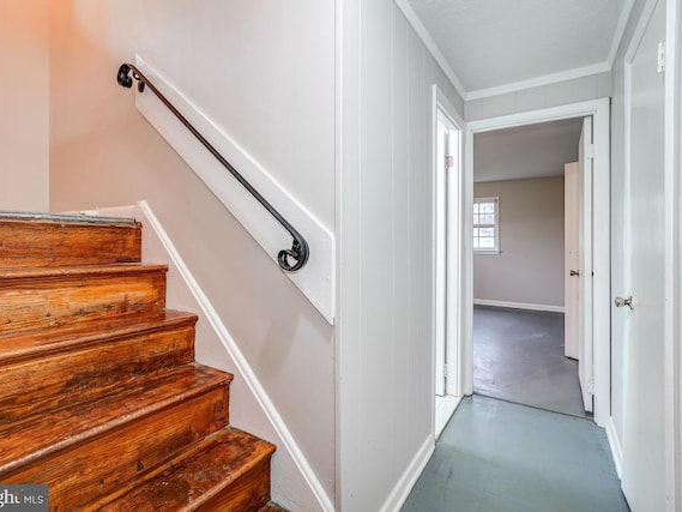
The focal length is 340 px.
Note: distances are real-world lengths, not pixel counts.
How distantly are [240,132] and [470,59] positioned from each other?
1532 millimetres

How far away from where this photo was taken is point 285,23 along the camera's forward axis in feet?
3.89

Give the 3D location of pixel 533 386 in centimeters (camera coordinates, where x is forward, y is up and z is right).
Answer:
(267, -103, 153)

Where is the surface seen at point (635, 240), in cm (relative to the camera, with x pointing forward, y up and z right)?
(146, 7, 128)

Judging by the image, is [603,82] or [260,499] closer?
[260,499]

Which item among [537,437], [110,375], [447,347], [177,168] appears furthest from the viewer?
[447,347]

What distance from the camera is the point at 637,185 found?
146 centimetres

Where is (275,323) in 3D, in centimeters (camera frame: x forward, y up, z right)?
(123, -24, -24)

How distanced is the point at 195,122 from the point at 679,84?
5.25 ft

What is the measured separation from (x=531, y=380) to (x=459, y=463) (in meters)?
1.42

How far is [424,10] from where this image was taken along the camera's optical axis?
159 centimetres

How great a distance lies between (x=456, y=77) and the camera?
2.22 m

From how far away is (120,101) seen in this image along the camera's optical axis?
1.78 m

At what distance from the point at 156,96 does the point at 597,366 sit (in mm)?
2885

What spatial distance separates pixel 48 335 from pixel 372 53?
1.46 metres

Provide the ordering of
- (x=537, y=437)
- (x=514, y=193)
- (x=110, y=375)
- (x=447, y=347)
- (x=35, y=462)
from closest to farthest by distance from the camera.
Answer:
(x=35, y=462) < (x=110, y=375) < (x=537, y=437) < (x=447, y=347) < (x=514, y=193)

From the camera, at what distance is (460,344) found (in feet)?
8.08

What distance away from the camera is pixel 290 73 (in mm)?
1176

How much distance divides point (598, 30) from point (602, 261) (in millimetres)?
1290

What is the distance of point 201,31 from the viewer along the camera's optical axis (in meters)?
1.43

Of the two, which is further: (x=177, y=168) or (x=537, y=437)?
(x=537, y=437)

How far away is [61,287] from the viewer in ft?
3.98

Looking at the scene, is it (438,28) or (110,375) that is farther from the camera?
(438,28)
